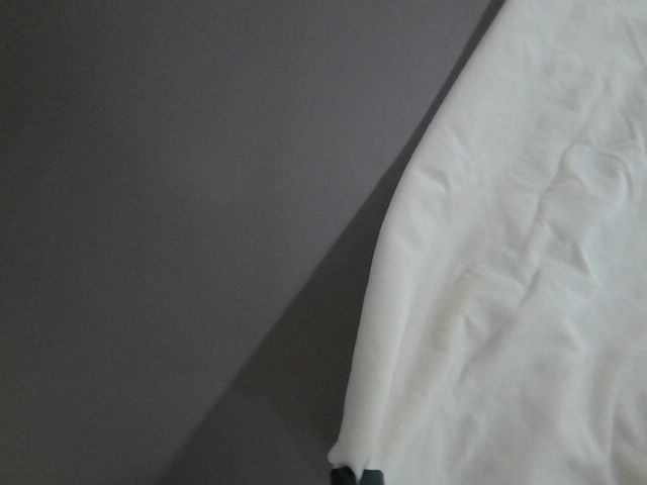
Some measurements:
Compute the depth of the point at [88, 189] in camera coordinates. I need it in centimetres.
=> About 17.4 cm
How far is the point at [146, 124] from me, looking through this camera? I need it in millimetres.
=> About 181 mm
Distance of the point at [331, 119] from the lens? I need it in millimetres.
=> About 208 mm
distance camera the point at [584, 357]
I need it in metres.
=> About 0.234 m
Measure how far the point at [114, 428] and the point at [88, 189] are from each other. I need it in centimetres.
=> About 9.0 cm
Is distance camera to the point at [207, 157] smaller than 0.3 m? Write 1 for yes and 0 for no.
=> 1
